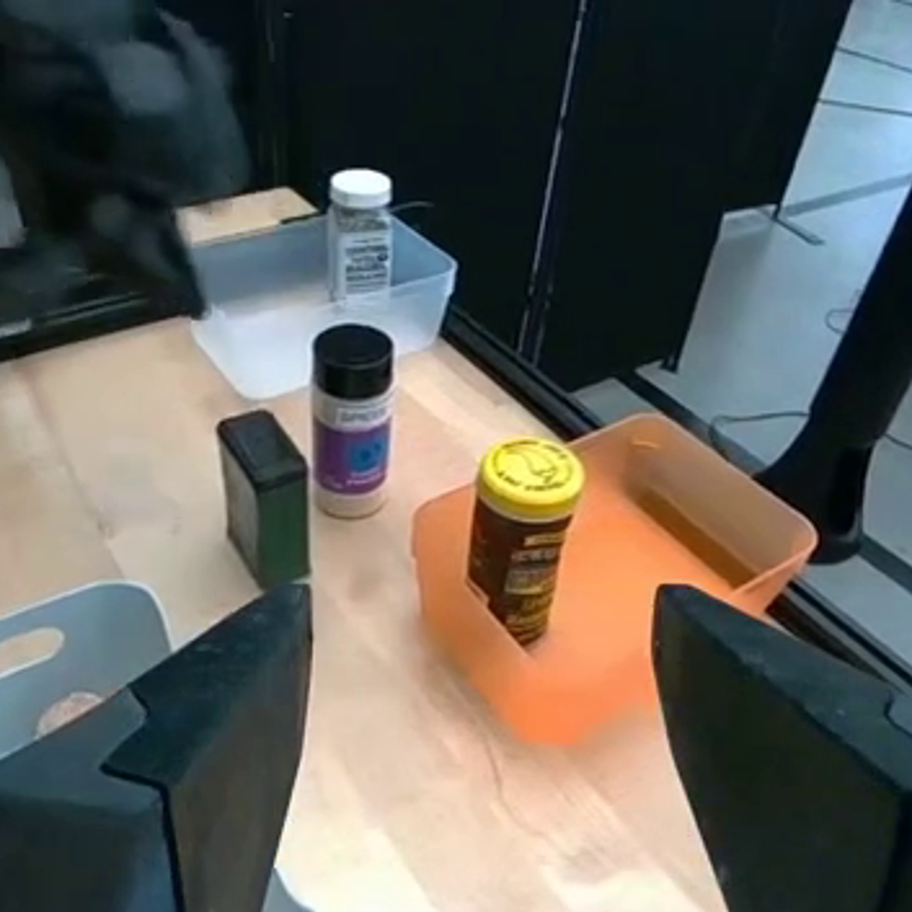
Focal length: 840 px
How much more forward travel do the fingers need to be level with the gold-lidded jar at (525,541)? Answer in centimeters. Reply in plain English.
The forward offset of the gold-lidded jar at (525,541) from the gripper's fingertips along the gripper's axis is 25.5 cm.

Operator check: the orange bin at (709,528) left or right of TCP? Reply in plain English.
The lateral correction needed for the orange bin at (709,528) is to the right.

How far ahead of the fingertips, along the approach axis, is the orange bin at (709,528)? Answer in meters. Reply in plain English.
Along where the gripper points, the separation between its tips and the orange bin at (709,528) is 0.346 m.

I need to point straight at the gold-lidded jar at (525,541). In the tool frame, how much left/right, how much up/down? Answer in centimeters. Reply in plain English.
To line the gripper up with the gold-lidded jar at (525,541) in its own frame, it should move 4.6 cm right and 11.2 cm down.

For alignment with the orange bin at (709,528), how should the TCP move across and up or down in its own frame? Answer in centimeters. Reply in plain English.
The alignment correction needed for the orange bin at (709,528) in the gripper frame is 16.7 cm right and 14.7 cm down.

